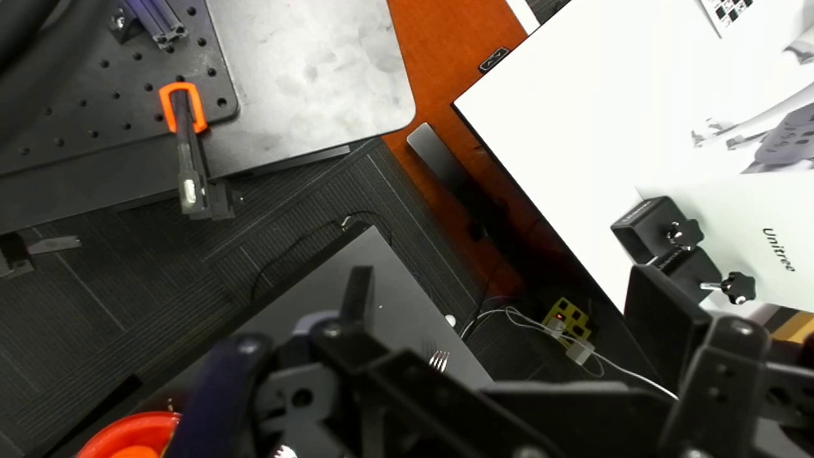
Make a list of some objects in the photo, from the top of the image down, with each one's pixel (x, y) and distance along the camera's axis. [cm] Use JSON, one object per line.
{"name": "black perforated metal plate", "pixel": [113, 100], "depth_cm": 48.1}
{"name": "orange clamp", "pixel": [200, 123], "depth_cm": 49.3}
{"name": "yellow power strip", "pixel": [576, 322], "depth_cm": 142.0}
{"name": "white power adapter", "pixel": [556, 327], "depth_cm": 142.1}
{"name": "white power adapter", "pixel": [579, 351], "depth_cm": 140.3}

